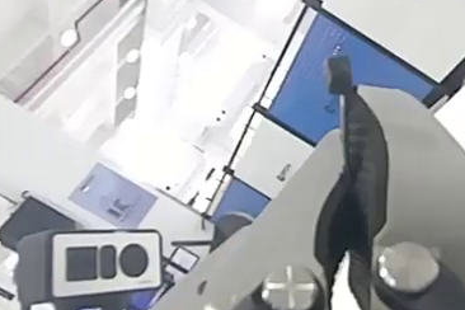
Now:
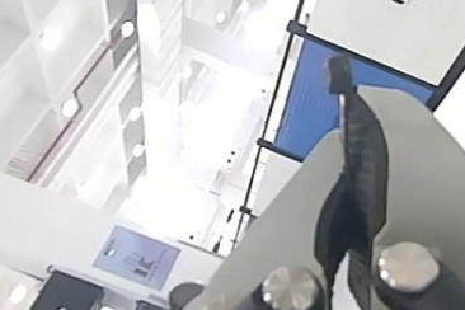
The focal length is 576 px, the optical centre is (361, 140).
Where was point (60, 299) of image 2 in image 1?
[32, 224]
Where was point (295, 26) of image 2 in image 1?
out of view
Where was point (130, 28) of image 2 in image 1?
out of view
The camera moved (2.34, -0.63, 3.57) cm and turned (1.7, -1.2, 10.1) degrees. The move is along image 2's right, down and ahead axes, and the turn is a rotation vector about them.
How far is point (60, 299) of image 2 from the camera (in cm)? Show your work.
Match in image 1: (32, 224)
Lens distortion: too large to triangulate
Depth by eye ≈ 545.7 cm
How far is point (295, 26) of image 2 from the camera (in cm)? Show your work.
Match in image 1: out of view, so can't triangulate
Depth by eye ≈ 339.8 cm
